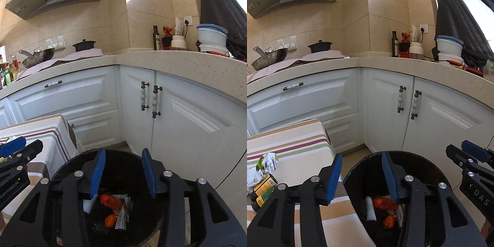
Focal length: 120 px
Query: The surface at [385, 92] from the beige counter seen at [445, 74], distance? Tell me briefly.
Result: I get 33.9 cm.
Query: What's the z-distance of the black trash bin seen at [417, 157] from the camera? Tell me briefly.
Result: Somewhere near 30.8 cm.
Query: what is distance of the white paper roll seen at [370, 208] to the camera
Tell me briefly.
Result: It's 29.6 cm away.
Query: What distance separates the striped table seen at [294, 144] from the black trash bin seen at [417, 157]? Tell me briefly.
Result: Straight line: 33.6 cm.
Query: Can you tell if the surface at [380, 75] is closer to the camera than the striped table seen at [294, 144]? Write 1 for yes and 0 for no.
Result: 0
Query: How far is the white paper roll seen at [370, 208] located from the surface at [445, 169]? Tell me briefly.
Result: Around 31.6 cm, point to point.
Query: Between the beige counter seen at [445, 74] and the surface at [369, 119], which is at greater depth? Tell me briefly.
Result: The surface at [369, 119] is more distant.
